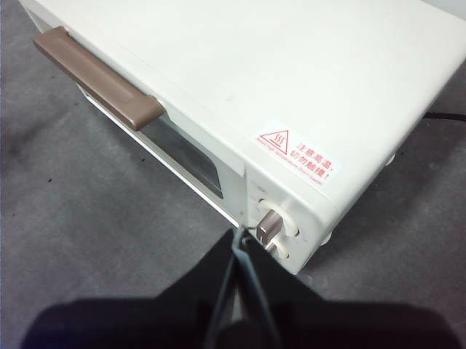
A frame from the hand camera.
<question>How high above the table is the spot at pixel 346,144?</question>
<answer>Its height is 196 mm.</answer>
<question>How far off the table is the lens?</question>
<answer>The camera is at 377 mm.</answer>
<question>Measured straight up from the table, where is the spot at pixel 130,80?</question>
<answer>Its height is 190 mm.</answer>
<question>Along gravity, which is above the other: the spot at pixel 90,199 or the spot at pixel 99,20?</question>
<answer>The spot at pixel 99,20 is higher.</answer>
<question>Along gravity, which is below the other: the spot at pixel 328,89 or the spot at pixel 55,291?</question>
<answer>The spot at pixel 55,291 is lower.</answer>
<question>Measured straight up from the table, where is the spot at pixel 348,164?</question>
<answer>Its height is 196 mm.</answer>
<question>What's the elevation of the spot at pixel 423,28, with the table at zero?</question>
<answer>Its height is 192 mm.</answer>
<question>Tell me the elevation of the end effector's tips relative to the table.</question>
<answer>The drop is 246 mm.</answer>
